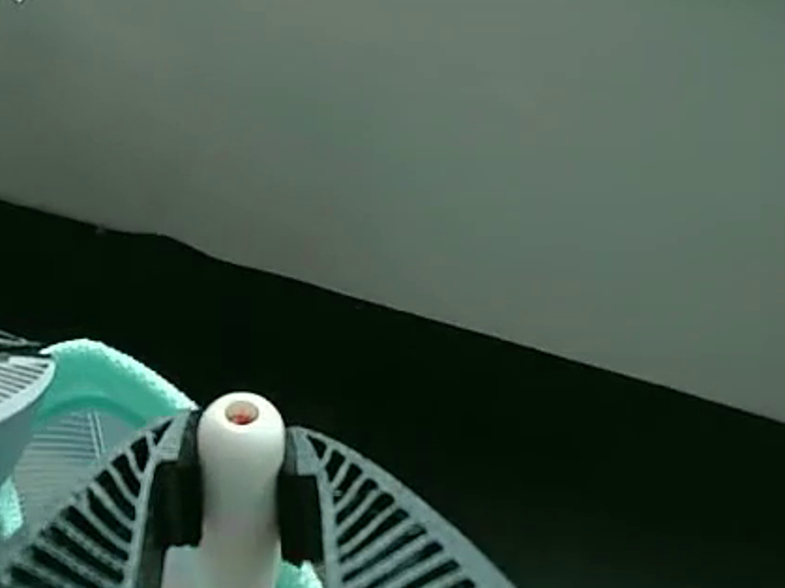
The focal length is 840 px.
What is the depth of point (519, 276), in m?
0.374
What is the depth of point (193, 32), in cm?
34.2
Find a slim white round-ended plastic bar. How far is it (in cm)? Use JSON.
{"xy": [240, 427], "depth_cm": 12.4}
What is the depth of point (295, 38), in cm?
32.9
